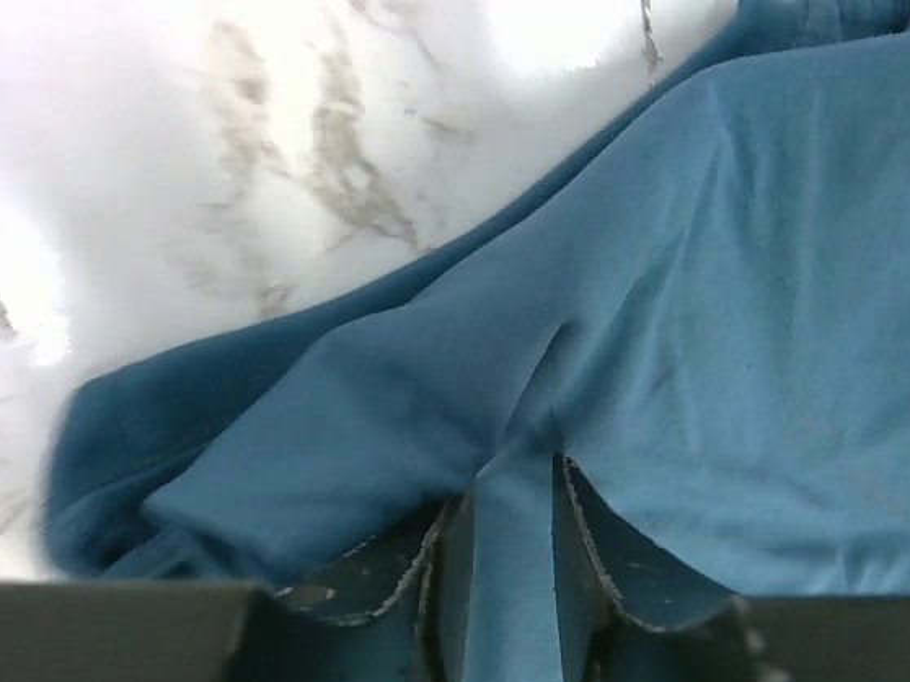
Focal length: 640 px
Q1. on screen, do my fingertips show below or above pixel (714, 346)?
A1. below

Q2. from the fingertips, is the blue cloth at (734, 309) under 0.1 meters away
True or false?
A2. true

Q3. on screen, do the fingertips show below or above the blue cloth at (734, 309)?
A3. below

